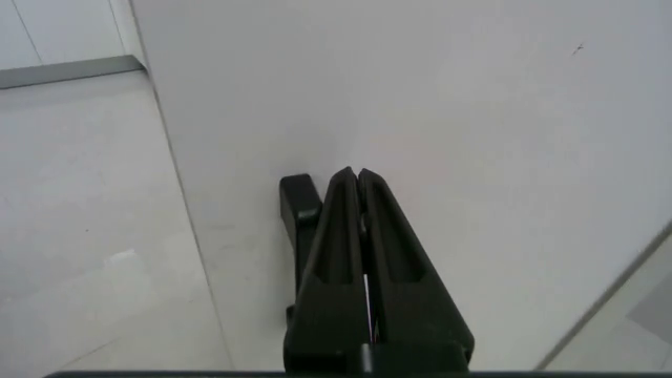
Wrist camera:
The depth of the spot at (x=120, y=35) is 1.56 m.
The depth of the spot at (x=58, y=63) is 1.47 m.
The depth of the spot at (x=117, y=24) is 1.53 m.
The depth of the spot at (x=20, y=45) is 1.39 m.
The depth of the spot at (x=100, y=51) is 1.54 m.
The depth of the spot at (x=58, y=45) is 1.45 m.
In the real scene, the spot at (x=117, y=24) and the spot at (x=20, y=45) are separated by 0.37 m, point to point.
